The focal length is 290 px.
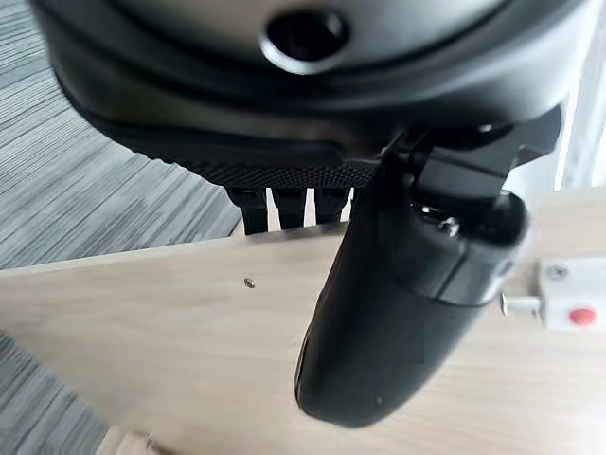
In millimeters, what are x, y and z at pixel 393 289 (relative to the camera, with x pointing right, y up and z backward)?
(18, -12, -69)

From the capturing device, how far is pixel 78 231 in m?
0.681

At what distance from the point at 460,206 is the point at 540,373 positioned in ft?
0.617

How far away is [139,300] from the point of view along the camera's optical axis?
0.273 metres

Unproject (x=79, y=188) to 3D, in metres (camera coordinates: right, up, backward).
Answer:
(-0.567, 0.119, -0.690)

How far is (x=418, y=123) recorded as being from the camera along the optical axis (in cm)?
5.5

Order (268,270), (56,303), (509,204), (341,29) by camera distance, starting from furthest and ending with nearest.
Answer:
1. (56,303)
2. (268,270)
3. (509,204)
4. (341,29)

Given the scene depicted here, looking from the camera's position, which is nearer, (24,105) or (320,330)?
(320,330)

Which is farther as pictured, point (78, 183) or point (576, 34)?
point (78, 183)

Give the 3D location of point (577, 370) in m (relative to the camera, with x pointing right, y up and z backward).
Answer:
(0.155, -0.079, -0.171)

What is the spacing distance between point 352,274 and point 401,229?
1.9cm

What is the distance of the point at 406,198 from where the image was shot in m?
0.062

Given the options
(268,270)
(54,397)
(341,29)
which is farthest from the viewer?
(54,397)

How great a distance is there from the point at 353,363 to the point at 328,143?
0.061 metres

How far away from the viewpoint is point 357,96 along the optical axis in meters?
0.050

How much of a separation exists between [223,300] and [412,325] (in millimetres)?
185

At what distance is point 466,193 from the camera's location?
6.0 centimetres

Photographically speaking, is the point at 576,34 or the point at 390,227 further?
the point at 390,227

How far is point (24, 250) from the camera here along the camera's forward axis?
58.9 cm

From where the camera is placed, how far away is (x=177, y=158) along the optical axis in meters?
0.072

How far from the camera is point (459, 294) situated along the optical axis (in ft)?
0.215

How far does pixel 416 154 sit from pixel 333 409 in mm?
80

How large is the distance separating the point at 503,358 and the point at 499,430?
8.3cm
